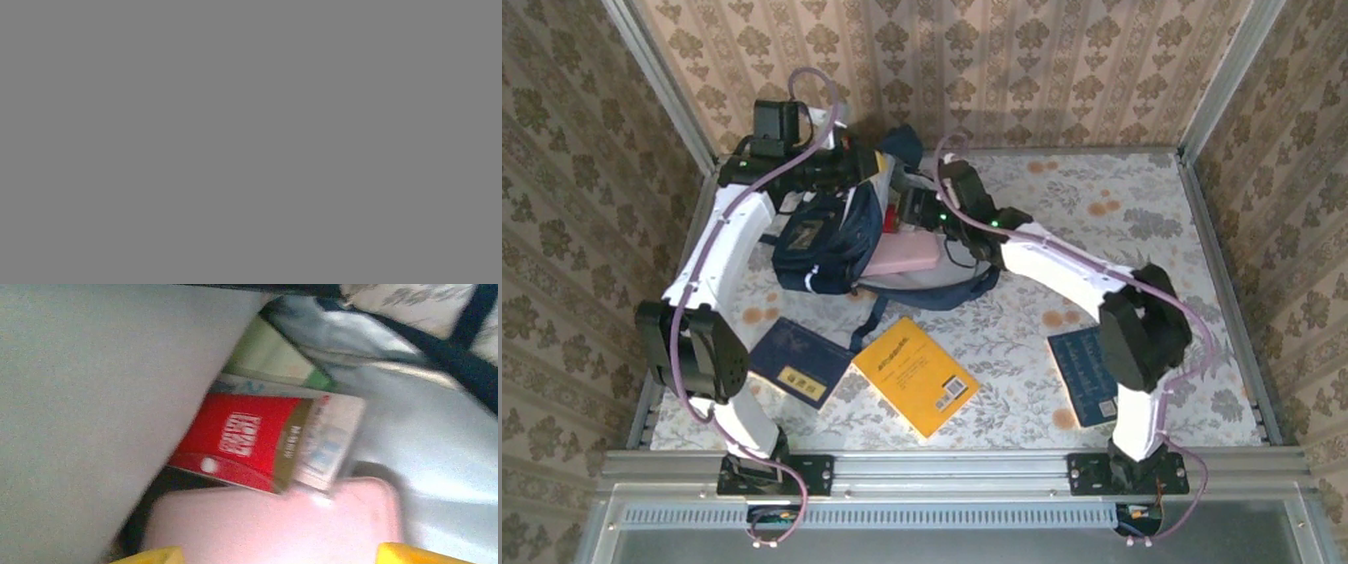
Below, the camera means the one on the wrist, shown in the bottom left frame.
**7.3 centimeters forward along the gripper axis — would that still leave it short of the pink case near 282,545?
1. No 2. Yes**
2.

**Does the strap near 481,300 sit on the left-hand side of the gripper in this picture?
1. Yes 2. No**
2.

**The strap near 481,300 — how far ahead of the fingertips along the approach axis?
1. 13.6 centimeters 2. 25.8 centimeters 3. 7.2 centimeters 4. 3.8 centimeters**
2.

